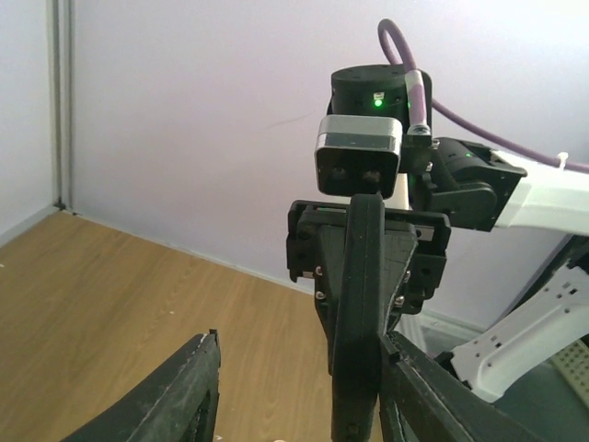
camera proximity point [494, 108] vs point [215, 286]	point [494, 108]
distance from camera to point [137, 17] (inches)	23.4
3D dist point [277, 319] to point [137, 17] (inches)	22.6
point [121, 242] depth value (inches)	27.8
